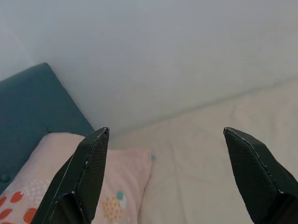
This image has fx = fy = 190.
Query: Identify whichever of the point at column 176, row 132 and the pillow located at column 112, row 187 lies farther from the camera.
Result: The point at column 176, row 132.
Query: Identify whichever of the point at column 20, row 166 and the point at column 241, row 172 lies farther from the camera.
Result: The point at column 20, row 166.
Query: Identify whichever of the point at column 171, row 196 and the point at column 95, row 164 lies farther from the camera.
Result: The point at column 171, row 196.
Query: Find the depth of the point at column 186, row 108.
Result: 90.3 cm.
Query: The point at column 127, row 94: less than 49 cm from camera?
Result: No.
